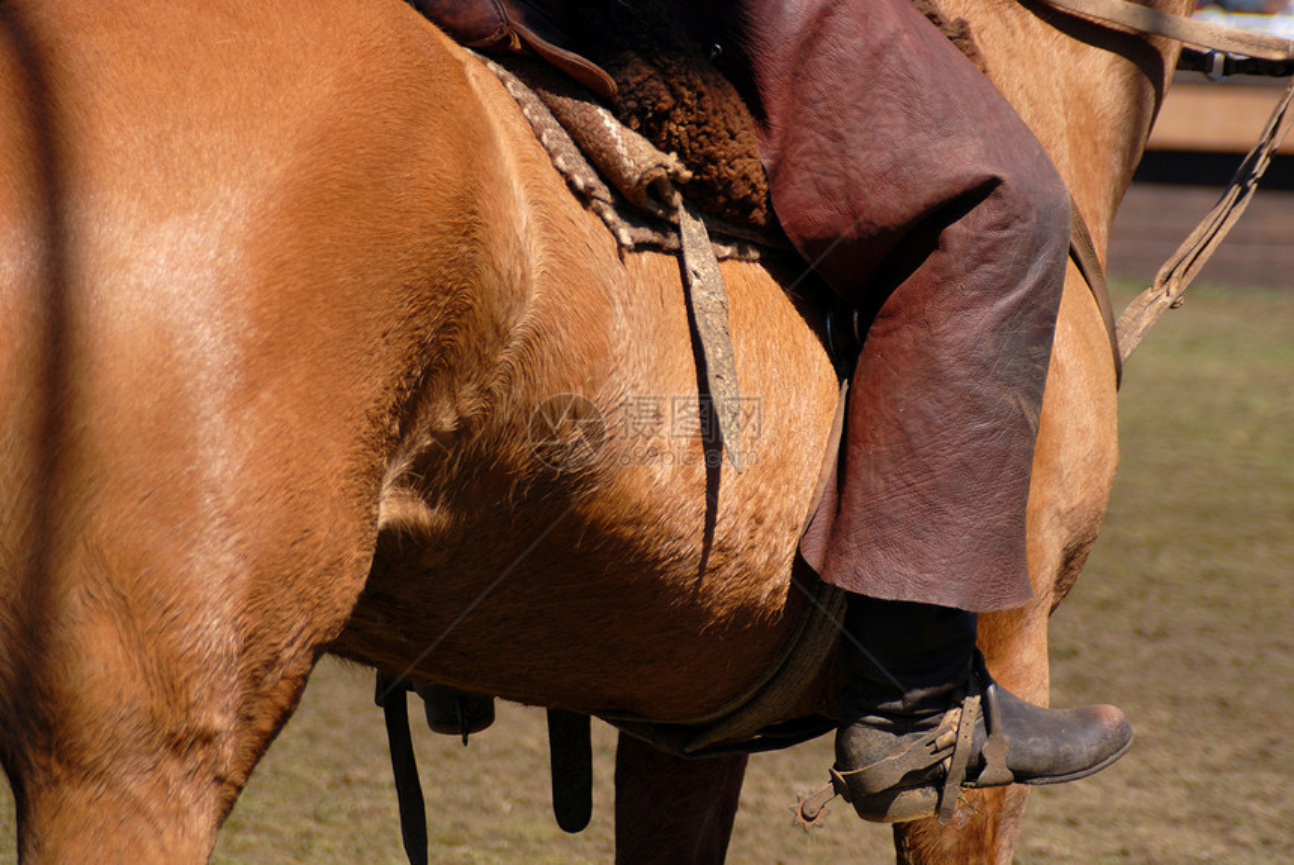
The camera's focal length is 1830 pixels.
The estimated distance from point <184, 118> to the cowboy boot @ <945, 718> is 0.9 metres.
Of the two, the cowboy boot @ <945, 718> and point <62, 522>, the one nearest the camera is point <62, 522>.
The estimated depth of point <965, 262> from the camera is 1.7 metres.
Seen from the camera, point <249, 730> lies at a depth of 1.3 metres.
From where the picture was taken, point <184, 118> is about 1.3 metres away.
